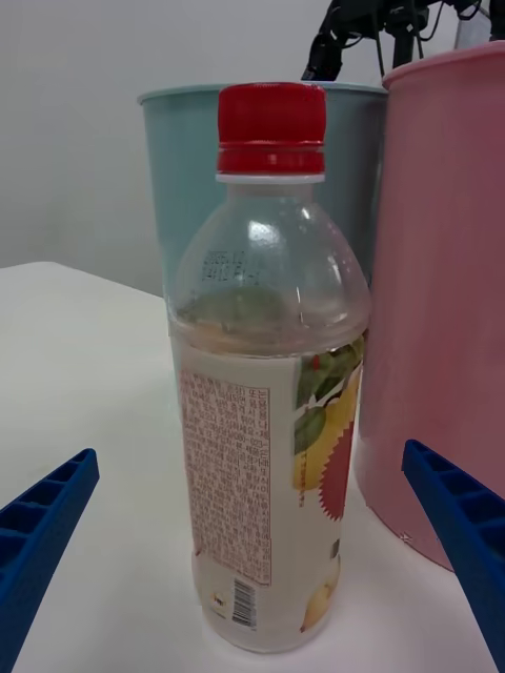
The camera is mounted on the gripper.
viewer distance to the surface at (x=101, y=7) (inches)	47.6
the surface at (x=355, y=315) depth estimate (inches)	4.8
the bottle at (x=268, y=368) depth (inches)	4.5
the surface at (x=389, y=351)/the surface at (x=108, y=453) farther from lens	surface at (x=108, y=453)
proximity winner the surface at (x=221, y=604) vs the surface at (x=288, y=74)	surface at (x=221, y=604)
